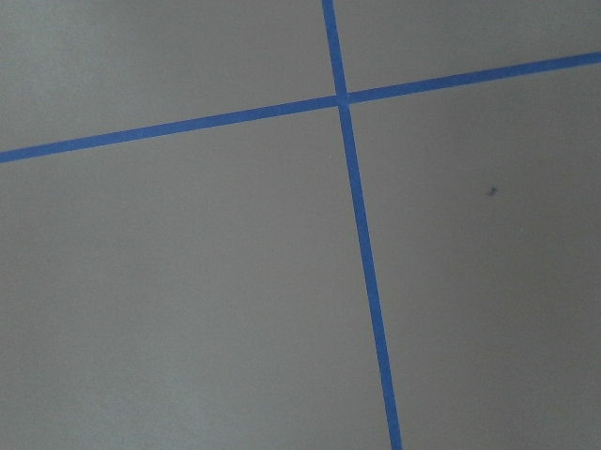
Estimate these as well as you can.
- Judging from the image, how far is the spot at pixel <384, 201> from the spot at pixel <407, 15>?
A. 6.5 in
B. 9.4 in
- A
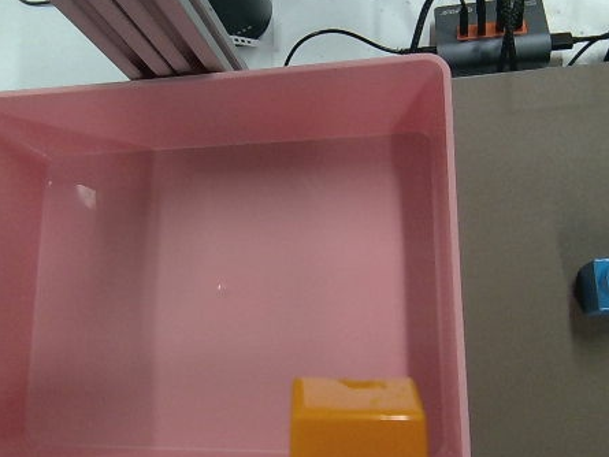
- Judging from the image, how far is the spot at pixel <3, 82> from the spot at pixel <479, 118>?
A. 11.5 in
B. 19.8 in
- B
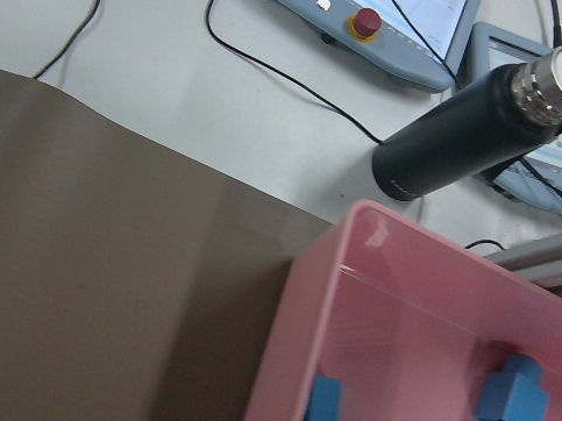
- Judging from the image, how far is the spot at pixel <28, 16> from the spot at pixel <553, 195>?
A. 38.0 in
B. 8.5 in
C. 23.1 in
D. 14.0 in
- C
